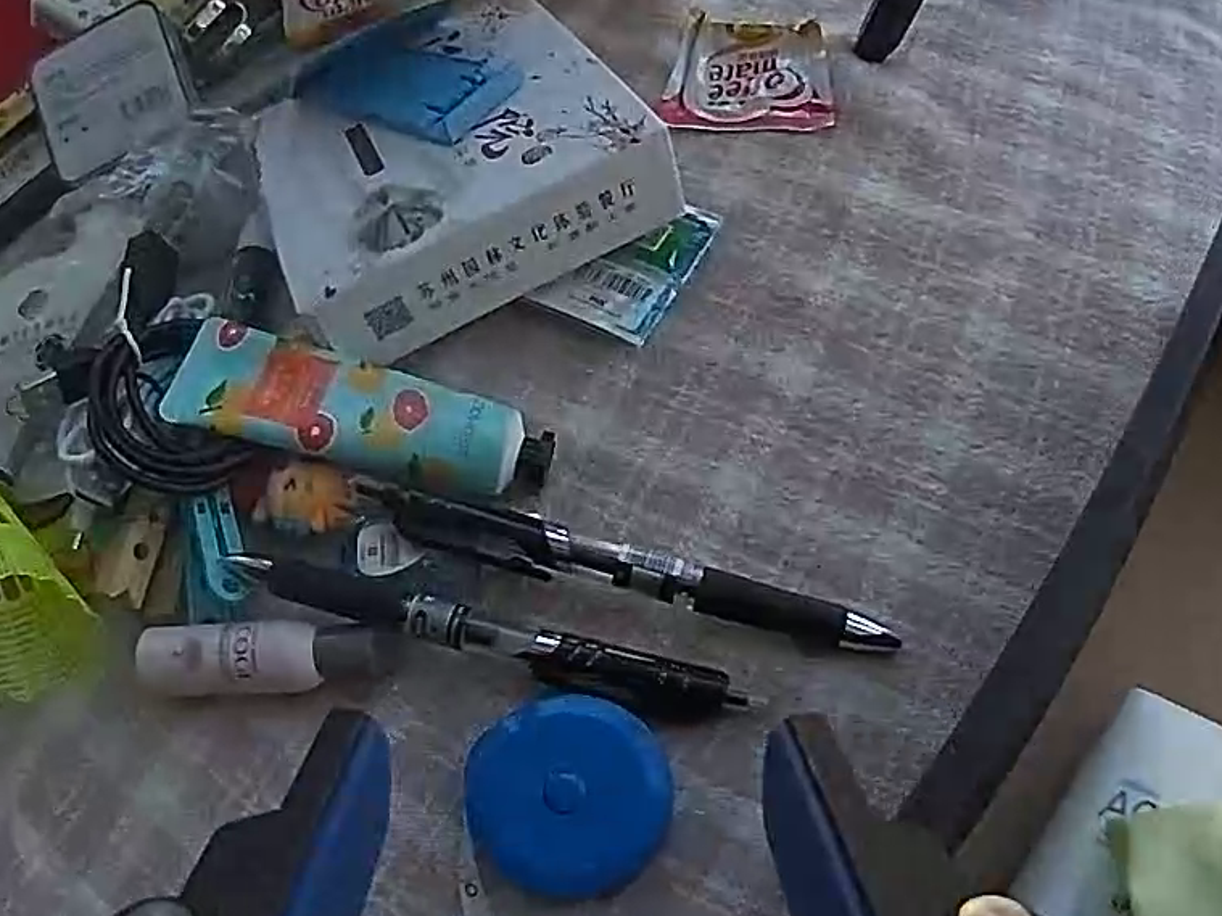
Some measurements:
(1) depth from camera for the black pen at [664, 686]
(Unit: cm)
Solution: The camera is 23.5 centimetres from the black pen at [664, 686].
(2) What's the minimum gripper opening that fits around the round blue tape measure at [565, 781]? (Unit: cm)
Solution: Roughly 4.9 centimetres.
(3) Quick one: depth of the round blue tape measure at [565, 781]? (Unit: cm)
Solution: The camera is 22.4 centimetres from the round blue tape measure at [565, 781].
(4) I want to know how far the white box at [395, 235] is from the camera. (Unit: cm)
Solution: Somewhere near 27.5 centimetres.
